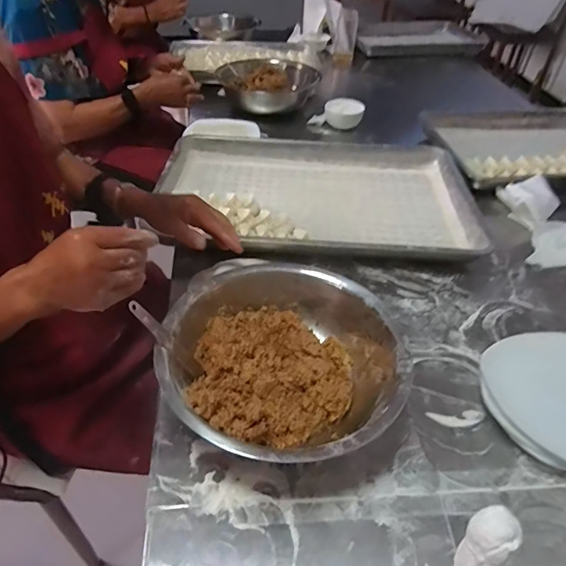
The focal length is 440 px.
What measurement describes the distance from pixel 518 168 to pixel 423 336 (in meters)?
0.56

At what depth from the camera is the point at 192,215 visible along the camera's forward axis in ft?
2.02

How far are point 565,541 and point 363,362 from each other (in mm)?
266

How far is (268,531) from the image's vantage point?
16.80 inches

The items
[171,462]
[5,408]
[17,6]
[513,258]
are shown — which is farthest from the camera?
[17,6]

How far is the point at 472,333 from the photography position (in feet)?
2.13

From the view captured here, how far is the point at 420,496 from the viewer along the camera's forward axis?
465 mm

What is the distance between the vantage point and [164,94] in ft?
3.63

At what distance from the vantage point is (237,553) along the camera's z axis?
0.41 m

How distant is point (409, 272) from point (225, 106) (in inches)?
34.06

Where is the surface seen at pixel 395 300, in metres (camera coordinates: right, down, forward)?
(0.171, 0.028, 0.694)

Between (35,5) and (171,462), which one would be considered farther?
(35,5)

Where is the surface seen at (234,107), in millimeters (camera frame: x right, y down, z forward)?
(-145, -507, 1316)

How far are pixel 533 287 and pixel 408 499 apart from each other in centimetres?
44.1

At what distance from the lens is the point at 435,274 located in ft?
2.45

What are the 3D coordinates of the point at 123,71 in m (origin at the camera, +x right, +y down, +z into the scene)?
(-0.412, -0.541, 1.148)

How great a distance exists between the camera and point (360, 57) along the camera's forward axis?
164.1 cm

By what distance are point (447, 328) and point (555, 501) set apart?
0.25 metres

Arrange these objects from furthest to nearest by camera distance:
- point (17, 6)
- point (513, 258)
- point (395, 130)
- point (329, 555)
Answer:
point (395, 130)
point (17, 6)
point (513, 258)
point (329, 555)

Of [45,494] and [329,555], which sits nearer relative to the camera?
[329,555]

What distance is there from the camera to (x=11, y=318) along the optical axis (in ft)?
1.41

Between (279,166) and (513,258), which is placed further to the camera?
(279,166)

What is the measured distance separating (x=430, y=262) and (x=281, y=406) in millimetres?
403
